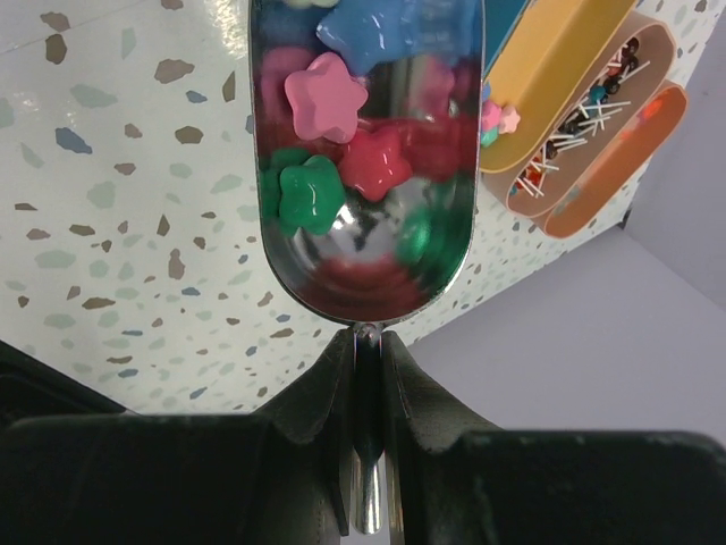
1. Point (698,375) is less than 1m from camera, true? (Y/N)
Y
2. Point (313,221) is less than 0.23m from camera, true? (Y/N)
Y
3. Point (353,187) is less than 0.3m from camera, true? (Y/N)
Y
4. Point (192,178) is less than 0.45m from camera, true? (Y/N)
Y
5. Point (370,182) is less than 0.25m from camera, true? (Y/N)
Y
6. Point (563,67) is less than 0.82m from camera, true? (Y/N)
Y
